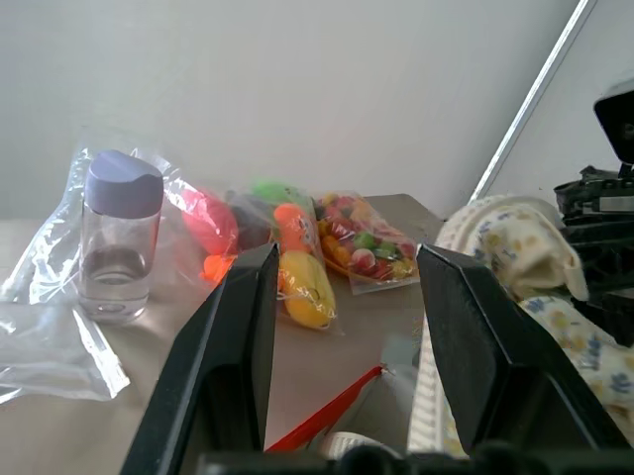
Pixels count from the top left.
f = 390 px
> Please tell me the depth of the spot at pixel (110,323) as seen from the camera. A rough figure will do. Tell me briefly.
It's roughly 30 centimetres from the lens.
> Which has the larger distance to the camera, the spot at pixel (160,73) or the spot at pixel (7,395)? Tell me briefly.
The spot at pixel (160,73).
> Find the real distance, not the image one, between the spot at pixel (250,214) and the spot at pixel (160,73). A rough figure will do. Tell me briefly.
About 27 centimetres, straight-line.
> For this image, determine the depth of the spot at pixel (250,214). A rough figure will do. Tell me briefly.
Maybe 40 centimetres.
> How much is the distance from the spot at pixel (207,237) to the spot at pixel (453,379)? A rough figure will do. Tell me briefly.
Around 32 centimetres.
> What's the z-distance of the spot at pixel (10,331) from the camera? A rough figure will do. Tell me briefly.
Looks like 27 centimetres.
